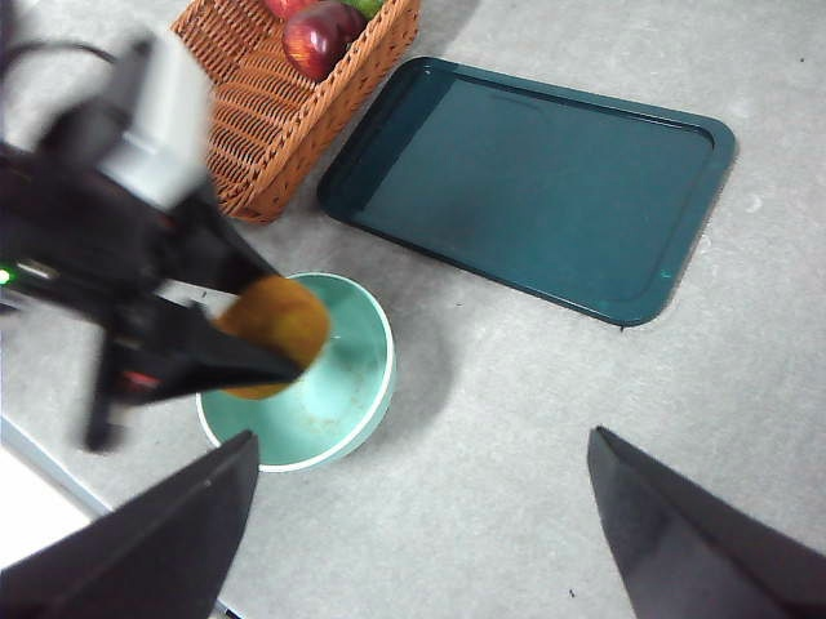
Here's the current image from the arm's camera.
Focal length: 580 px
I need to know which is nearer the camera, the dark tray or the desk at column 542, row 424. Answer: The desk
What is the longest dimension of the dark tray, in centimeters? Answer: 26.9 cm
